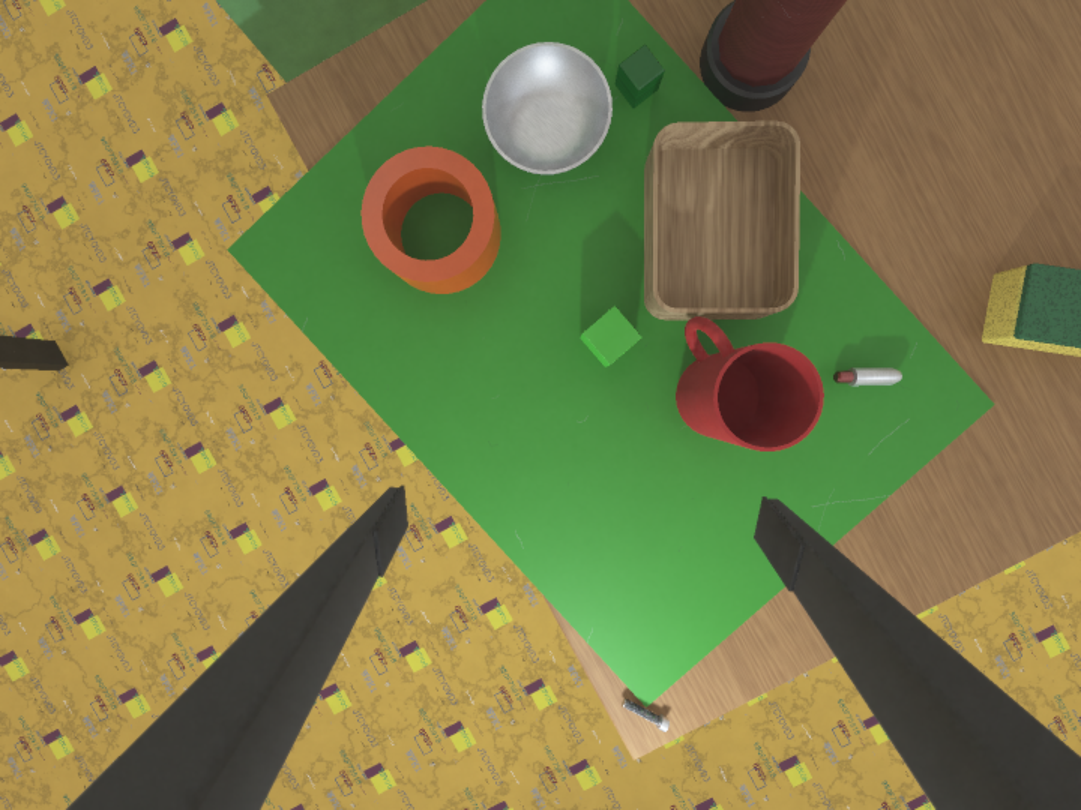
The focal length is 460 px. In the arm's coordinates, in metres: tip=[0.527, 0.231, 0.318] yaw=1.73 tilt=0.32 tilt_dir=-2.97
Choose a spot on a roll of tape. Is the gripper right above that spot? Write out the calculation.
Roll of tape: at (415, 185)
Where the gripper would land: (560, 430)
Error right in the image ≈ -0.135 m
Error up in the image ≈ 0.213 m
Image right, in the arm's axes = (cos(yaw), sin(yaw)) = (cos(1.73), sin(1.73)) = (-0.159, 0.987)
Image up, in the arm's axes = (-sin(yaw), cos(yaw)) = (-0.987, -0.159)
Move = error right × image right + error up × image up = -0.135 × (-0.159, 0.987) + 0.213 × (-0.987, -0.159) = (-0.189, -0.167) m
Goal = tip + move = (0.527, 0.231) + (-0.189, -0.167) = (0.338, 0.064) m
Distance to move = √((-0.189)² + (-0.167)²) = 0.252 m
Lined up (within 0.02 m)? 0.252 ≥ 0.02, so no
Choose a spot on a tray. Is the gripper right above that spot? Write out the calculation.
Tray: at (721, 219)
Where the gripper would land: (560, 430)
Error right in the image ≈ 0.140 m
Error up in the image ≈ 0.197 m
Image right, in the arm's axes = (cos(yaw), sin(yaw)) = (cos(1.73), sin(1.73)) = (-0.159, 0.987)
Image up, in the arm's axes = (-sin(yaw), cos(yaw)) = (-0.987, -0.159)
Move = error right × image right + error up × image up = 0.140 × (-0.159, 0.987) + 0.197 × (-0.987, -0.159) = (-0.217, 0.107) m
Goal = tip + move = (0.527, 0.231) + (-0.217, 0.107) = (0.310, 0.338) m
Distance to move = √((-0.217)² + 0.107²) = 0.242 m
Lined up (within 0.02 m)? 0.242 ≥ 0.02, so no
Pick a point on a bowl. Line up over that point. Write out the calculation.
Bowl: at (547, 108)
Where the gripper would land: (560, 430)
Error right in the image ≈ -0.022 m
Error up in the image ≈ 0.293 m
Image right, in the arm's axes = (cos(yaw), sin(yaw)) = (cos(1.73), sin(1.73)) = (-0.159, 0.987)
Image up, in the arm's axes = (-sin(yaw), cos(yaw)) = (-0.987, -0.159)
Move = error right × image right + error up × image up = -0.022 × (-0.159, 0.987) + 0.293 × (-0.987, -0.159) = (-0.286, -0.068) m
Goal = tip + move = (0.527, 0.231) + (-0.286, -0.068) = (0.241, 0.163) m
Distance to move = √((-0.286)² + (-0.068)²) = 0.294 m
Lined up before the move (within 0.02 m)? 0.294 ≥ 0.02, so no
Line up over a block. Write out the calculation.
Block: at (610, 336)
Where the gripper would land: (560, 430)
Error right in the image ≈ 0.039 m
Error up in the image ≈ 0.084 m
Image right, in the arm's axes = (cos(yaw), sin(yaw)) = (cos(1.73), sin(1.73)) = (-0.159, 0.987)
Image up, in the arm's axes = (-sin(yaw), cos(yaw)) = (-0.987, -0.159)
Move = error right × image right + error up × image up = 0.039 × (-0.159, 0.987) + 0.084 × (-0.987, -0.159) = (-0.089, 0.025) m
Goal = tip + move = (0.527, 0.231) + (-0.089, 0.025) = (0.438, 0.256) m
Distance to move = √((-0.089)² + 0.025²) = 0.092 m
Lined up before the move (within 0.02 m)? 0.092 ≥ 0.02, so no
